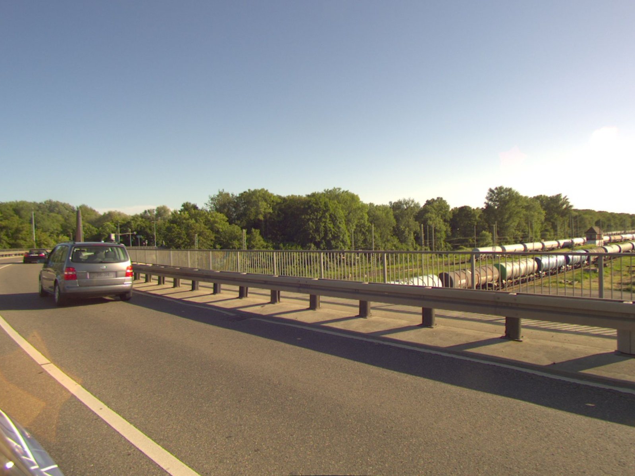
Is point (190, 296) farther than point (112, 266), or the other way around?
point (190, 296)

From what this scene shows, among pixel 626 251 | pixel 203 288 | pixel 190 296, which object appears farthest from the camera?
pixel 203 288

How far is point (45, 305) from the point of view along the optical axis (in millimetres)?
10393

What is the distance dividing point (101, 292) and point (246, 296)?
325cm

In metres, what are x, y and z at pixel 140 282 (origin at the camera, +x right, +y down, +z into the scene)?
(-4.27, 1.05, 9.74)

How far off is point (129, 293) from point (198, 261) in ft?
27.8

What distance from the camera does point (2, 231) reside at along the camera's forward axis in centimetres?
6963

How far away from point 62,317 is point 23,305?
3063 millimetres

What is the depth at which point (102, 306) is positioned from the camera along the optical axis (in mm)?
10175

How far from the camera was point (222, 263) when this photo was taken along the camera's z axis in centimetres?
1632

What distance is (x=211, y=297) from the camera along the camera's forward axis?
10608mm

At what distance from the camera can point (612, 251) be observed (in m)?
6.83

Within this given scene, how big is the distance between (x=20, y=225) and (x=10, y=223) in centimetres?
422

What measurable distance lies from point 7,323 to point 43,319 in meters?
0.64

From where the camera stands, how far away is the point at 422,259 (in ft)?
30.6

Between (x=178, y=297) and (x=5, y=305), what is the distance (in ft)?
13.7

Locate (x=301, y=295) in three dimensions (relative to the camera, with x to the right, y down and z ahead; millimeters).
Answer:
(-397, 1393, 9960)

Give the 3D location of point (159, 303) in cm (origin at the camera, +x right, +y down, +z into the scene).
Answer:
(-417, 169, 1063)

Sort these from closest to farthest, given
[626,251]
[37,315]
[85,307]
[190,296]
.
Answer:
[626,251] < [37,315] < [85,307] < [190,296]

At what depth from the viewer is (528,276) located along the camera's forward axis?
25.5ft

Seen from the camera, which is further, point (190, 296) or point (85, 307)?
point (190, 296)

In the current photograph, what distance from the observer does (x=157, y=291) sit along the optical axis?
12578 mm
